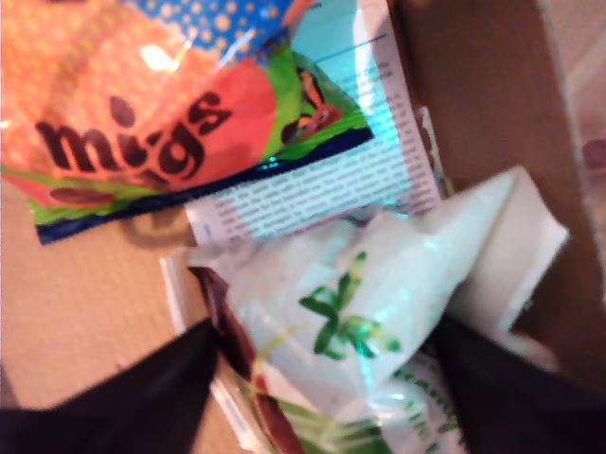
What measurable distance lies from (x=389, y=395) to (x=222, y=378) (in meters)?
0.05

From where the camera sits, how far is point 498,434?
9.0 centimetres

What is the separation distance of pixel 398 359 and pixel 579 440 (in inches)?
1.39

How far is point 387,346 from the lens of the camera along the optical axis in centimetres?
9.2

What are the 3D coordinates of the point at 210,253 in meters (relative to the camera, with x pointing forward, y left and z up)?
(0.133, 0.031, -0.006)

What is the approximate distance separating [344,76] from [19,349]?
13.7 centimetres

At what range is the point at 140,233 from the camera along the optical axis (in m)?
0.14

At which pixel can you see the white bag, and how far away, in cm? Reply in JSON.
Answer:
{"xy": [379, 312], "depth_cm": 9.3}

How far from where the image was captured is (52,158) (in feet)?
0.29

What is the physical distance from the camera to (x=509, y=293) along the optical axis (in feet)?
0.33

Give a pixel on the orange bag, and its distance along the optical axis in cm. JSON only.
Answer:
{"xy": [143, 113], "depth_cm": 8.1}

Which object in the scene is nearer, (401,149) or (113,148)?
(113,148)

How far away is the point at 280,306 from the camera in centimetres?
10.0

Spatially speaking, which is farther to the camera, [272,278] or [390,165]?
[390,165]

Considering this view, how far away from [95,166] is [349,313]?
0.204 ft

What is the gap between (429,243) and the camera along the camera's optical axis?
0.10m

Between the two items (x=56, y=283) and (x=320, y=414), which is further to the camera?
(x=56, y=283)

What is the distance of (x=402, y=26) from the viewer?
0.459 feet

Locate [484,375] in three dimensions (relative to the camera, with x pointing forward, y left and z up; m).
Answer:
(0.094, -0.038, -0.031)
